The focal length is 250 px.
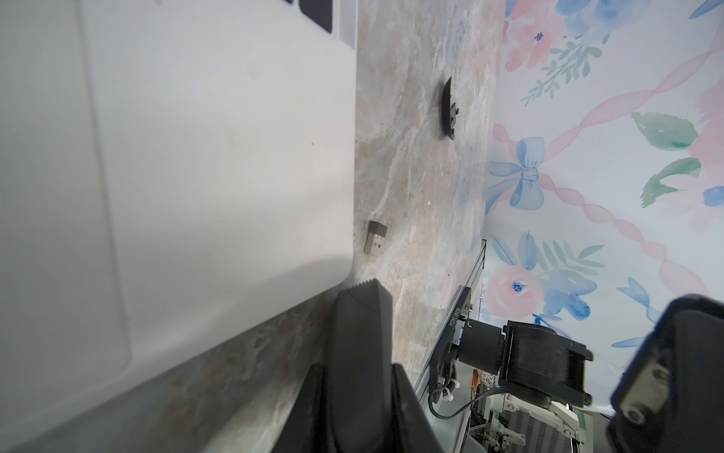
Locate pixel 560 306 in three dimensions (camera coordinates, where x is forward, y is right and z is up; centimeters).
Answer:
(57.0, 45.8, -16.1)

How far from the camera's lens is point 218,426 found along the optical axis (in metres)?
0.09

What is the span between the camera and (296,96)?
8.7 cm

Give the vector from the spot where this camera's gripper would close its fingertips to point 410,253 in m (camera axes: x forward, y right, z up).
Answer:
(0.119, 0.045, 0.032)

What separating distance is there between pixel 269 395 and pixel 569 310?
69.4cm

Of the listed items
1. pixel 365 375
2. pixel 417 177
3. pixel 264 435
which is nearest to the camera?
pixel 365 375

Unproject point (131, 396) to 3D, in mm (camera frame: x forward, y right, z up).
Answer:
(63, -56, -39)

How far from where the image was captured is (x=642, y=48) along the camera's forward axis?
0.41 meters

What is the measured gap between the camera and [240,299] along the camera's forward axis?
8.0 cm

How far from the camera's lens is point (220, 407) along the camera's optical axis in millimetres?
84

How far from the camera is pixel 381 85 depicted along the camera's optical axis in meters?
0.14

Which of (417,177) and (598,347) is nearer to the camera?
(417,177)

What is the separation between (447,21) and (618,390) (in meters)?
0.28

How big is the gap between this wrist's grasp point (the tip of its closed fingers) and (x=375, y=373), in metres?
0.02

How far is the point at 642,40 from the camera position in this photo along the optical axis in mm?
409

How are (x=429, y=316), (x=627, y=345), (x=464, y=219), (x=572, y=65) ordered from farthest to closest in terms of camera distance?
(x=627, y=345) > (x=572, y=65) > (x=464, y=219) > (x=429, y=316)

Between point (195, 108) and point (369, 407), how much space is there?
86 mm

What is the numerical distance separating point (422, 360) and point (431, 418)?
0.430ft

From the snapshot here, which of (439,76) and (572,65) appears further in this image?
(572,65)

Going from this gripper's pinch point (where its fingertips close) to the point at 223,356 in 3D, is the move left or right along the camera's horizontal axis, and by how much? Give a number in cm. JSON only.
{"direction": "left", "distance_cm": 4.4}

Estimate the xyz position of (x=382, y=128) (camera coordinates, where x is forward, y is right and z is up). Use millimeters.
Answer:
(152, 16, 57)

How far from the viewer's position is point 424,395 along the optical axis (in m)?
0.31

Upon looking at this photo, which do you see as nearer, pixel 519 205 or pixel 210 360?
pixel 210 360

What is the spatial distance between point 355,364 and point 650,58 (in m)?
0.65

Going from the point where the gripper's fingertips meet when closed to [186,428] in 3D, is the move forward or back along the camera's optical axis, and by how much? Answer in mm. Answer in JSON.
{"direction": "back", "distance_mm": 19}

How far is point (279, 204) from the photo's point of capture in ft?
0.29

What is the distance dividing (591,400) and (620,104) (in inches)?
17.95
